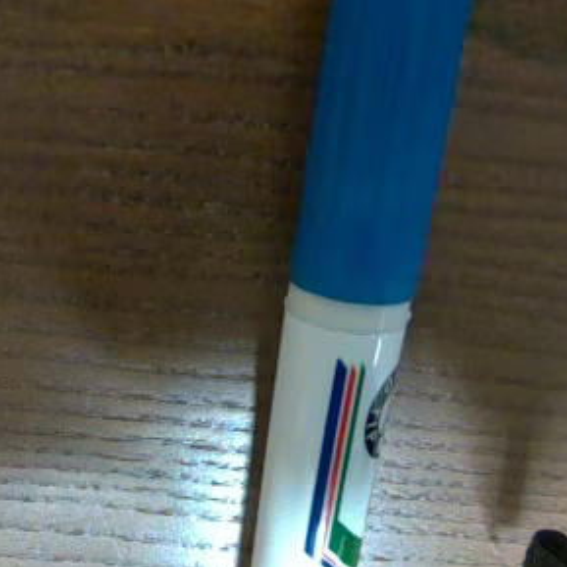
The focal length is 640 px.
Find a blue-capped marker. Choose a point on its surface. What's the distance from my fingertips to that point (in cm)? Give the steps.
Where the fingertips would meet: pixel (210, 562), depth ≈ 9.5 cm
Blue-capped marker: pixel (397, 20), depth ≈ 6.3 cm
Forward = object depth - fingertip depth = 6.3 - 9.5 = -3.2 cm
Right of the fingertips ≈ 1.9 cm
Down from the fingertips ≈ -6.5 cm
Distance = √(forward² + right² + down²) = √((-3.2)² + 1.9² + (-6.5)²) = 7.5 cm
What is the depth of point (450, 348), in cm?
9.2
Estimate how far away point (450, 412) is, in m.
0.096
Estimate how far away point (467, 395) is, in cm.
9.5
